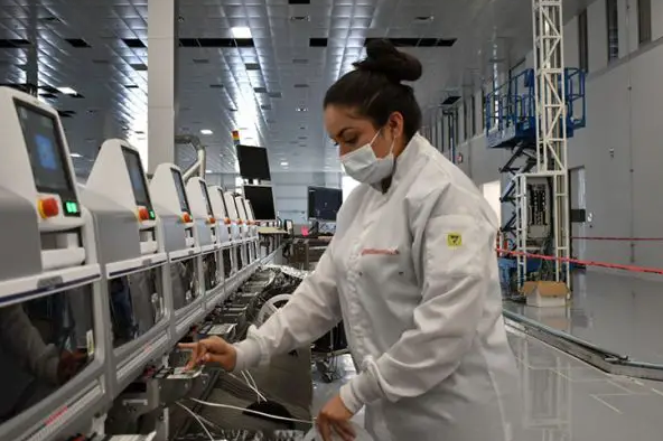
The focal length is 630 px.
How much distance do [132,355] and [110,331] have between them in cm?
27

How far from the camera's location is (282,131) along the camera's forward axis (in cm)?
2588

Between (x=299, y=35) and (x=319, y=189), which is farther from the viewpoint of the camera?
(x=299, y=35)

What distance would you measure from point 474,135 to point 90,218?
70.9ft

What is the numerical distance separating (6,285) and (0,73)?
17916 millimetres

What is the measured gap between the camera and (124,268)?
6.70 ft

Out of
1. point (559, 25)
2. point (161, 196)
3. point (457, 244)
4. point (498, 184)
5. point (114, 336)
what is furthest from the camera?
point (498, 184)

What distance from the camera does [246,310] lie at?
4.75 meters

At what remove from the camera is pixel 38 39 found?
556 inches

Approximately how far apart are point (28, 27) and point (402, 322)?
14163 millimetres

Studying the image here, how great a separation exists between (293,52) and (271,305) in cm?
1191

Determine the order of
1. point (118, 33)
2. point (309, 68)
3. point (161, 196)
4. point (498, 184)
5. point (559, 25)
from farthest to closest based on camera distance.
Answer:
1. point (498, 184)
2. point (309, 68)
3. point (118, 33)
4. point (559, 25)
5. point (161, 196)

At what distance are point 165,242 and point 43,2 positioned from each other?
11.3 m

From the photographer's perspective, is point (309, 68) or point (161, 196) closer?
point (161, 196)

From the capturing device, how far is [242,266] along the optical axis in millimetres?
6017

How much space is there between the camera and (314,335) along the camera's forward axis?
1952 millimetres

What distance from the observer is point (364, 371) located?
1.56 metres

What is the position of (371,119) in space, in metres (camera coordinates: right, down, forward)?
(0.11, -0.27, 1.67)

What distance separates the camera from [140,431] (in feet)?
7.11

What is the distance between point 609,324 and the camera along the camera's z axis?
7190 millimetres

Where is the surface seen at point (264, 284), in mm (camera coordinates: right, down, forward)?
(-643, 620, 6102)

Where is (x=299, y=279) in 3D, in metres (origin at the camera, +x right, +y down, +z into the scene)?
(-0.30, 0.56, 6.01)

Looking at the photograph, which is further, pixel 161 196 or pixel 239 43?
pixel 239 43
